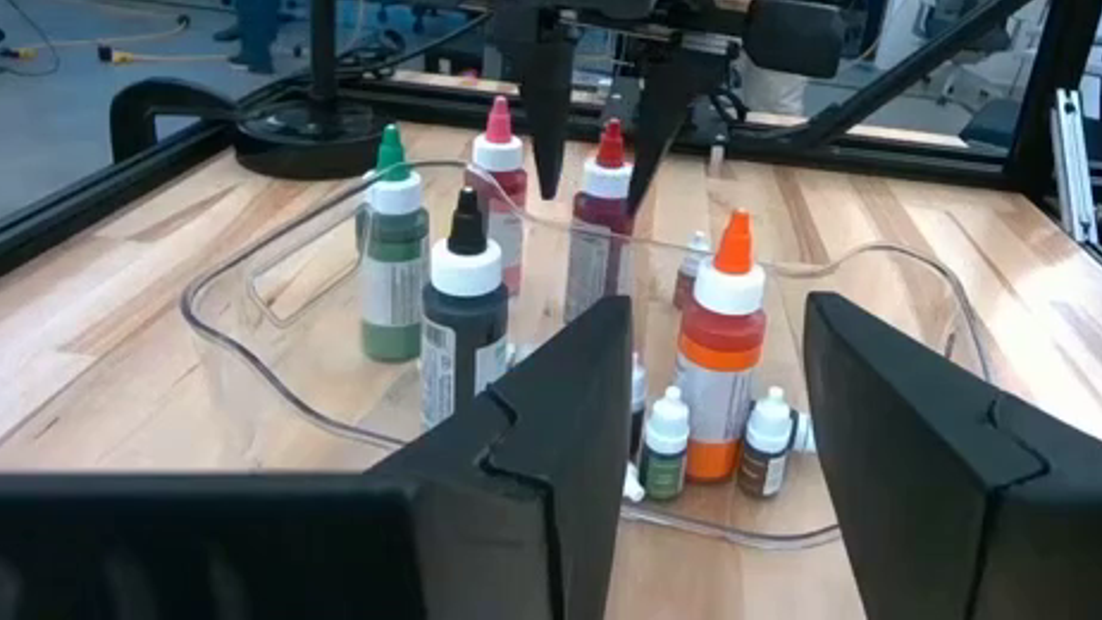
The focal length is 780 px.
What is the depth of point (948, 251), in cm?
62.9
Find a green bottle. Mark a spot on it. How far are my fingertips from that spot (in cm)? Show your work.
Where the fingertips would meet: at (727, 334), depth ≈ 11.0 cm
Green bottle: at (392, 218), depth ≈ 36.6 cm
Ahead = object depth - fingertip depth = 36.6 - 11.0 = 25.6 cm
Right of the fingertips ≈ -13.5 cm
Down from the fingertips ≈ -1.0 cm
Straight-line distance = √(ahead² + right² + down²) = √(25.6² + (-13.5)² + (-1.0)²) = 29.0 cm
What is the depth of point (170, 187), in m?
0.559
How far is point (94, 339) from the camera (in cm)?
38.3
